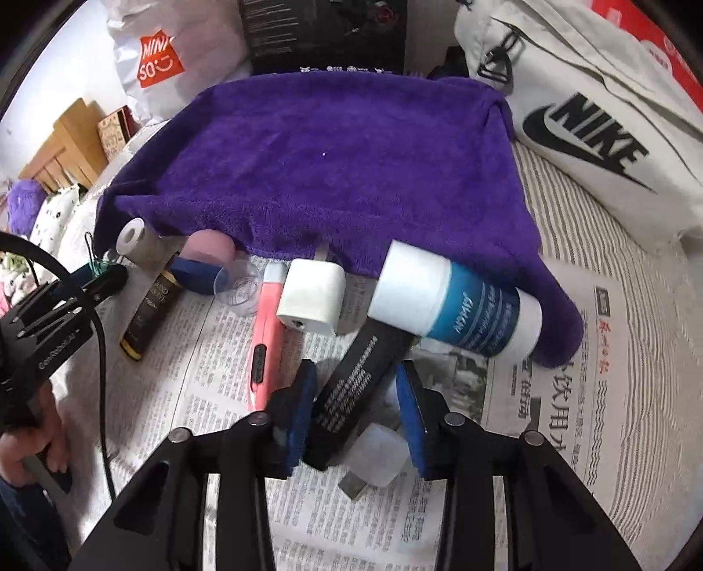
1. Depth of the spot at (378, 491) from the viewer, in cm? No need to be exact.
10 cm or so.
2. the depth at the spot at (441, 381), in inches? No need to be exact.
The spot at (441, 381) sits about 5 in away.
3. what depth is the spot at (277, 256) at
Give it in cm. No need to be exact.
15 cm or so.
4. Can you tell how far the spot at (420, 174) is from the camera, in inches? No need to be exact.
Somewhere near 7 in.
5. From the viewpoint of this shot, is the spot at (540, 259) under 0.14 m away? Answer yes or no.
Yes.
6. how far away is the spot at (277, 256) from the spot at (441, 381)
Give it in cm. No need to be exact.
approx 11 cm
